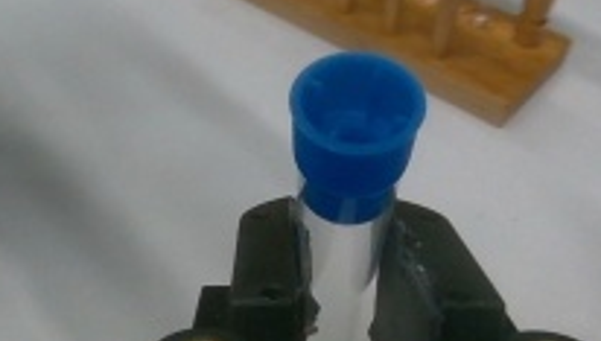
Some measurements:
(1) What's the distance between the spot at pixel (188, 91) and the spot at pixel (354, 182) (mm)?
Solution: 267
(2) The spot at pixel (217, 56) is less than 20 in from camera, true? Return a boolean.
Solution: true
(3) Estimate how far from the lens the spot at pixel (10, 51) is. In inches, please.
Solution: 13.8
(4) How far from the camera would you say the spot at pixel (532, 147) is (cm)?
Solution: 30.1
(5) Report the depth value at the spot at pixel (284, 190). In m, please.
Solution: 0.281
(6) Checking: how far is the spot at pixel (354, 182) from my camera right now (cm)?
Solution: 7.1
